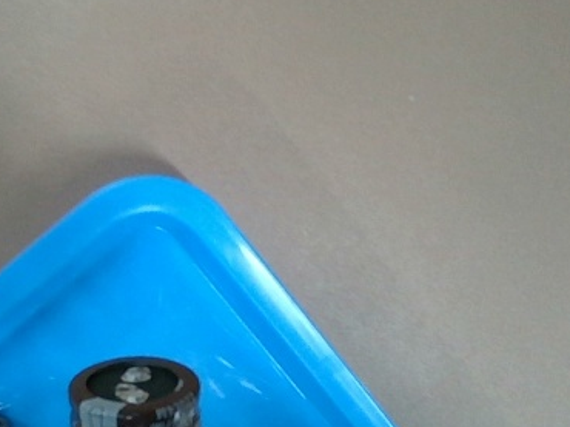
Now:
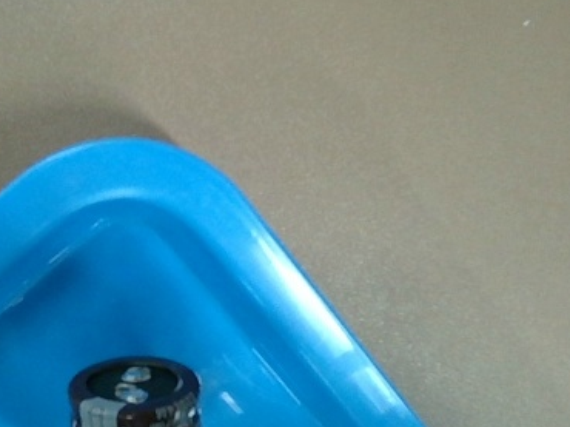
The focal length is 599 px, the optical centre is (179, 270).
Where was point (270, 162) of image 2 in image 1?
[250, 193]
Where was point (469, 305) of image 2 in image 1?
[396, 298]
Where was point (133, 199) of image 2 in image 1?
[156, 219]
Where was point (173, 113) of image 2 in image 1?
[183, 158]
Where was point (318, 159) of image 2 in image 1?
[284, 191]
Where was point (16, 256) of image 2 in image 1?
[77, 255]
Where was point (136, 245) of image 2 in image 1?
[155, 250]
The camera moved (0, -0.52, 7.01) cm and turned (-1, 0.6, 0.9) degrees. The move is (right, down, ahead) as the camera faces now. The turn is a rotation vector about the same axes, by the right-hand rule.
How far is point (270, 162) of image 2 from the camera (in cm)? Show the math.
In image 1: (250, 193)
Lens distortion: small
With the camera's turn undone = (250, 193) rotated by (1, -0.6, -0.9) degrees = (243, 181)
Disparity in x = 243 - 270 = -27 px
Pixels from centre = 243 - 179 = 64 px
Depth = (focal length * move right - pixels from centre * move ahead) / disparity = (599 * 0 - 64 * 7.01) / (-27) = (0 - 448.64) / (-27) = -448.64 / (-27) = 16.6 cm
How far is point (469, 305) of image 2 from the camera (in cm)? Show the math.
In image 1: (396, 298)
Lens distortion: small
With the camera's turn undone = (396, 298) rotated by (1, -0.6, -0.9) degrees = (389, 284)
Disparity in x = 389 - 469 = -80 px
Pixels from centre = 389 - 179 = 210 px
Depth = (focal length * move right - pixels from centre * move ahead) / disparity = (599 * 0 - 210 * 7.01) / (-80) = (0 - 1472.1) / (-80) = -1472.1 / (-80) = 18.4 cm
